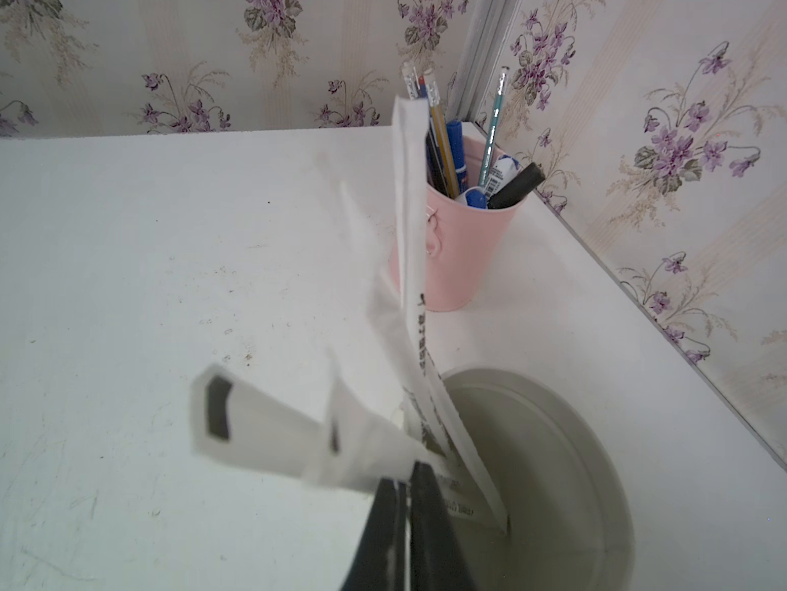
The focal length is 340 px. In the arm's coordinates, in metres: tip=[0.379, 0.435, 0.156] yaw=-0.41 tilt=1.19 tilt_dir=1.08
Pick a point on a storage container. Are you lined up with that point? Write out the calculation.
Storage container: at (569, 432)
Going straight down, the gripper lands at: (352, 548)
Error right in the image: about 0.088 m
Error up in the image: about 0.034 m
Image right, in the arm's axes = (cos(yaw), sin(yaw)) = (cos(-0.41), sin(-0.41)) = (0.917, -0.399)
Image up, in the arm's axes = (-sin(yaw), cos(yaw)) = (0.399, 0.917)
Move = error right * image right + error up * image up = 0.088 * (0.917, -0.399) + 0.034 * (0.399, 0.917) = (0.094, -0.004) m
New position = tip + move = (0.379, 0.435) + (0.094, -0.004) = (0.473, 0.431) m
Length of the move = sqrt(0.094^2 + (-0.004)^2) = 0.094 m
Lined up (within 0.02 m)? 0.094 >= 0.02, so no
